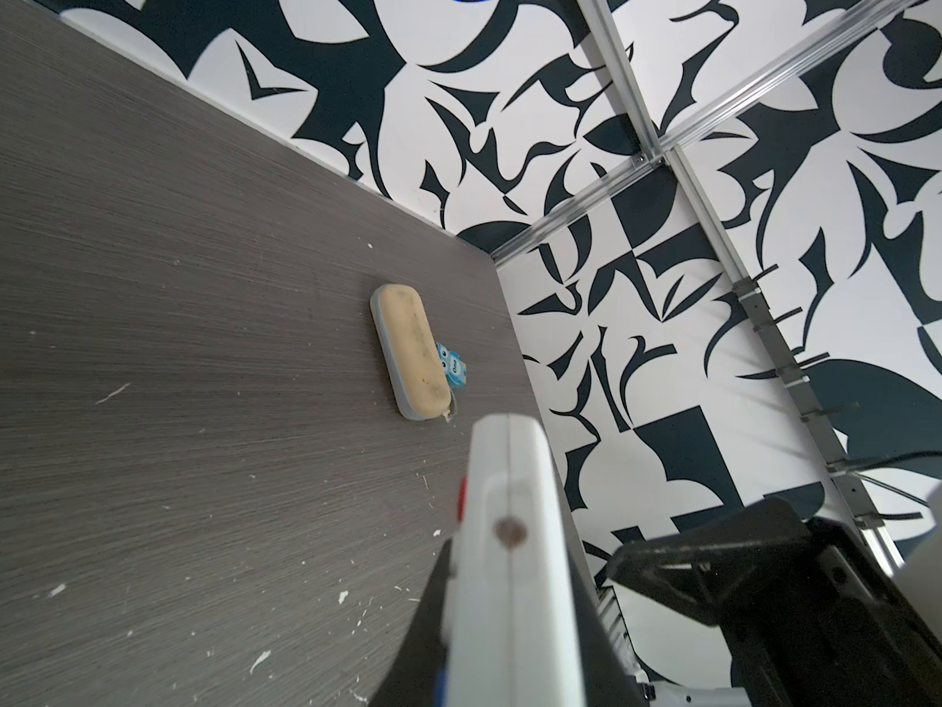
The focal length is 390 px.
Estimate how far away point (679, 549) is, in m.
0.154
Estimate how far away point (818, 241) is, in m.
0.683
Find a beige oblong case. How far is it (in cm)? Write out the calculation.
Pixel: (423, 393)
Endpoints: (389, 284), (430, 418)
Size in pixels = √((430 - 389)² + (418 - 284)²) = 140 px
Actual size ≈ 17.7 cm
Distance = focal length × actual size / size in pixels = 390 × 17.7 / 140 = 49.3 cm
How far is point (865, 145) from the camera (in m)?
0.664
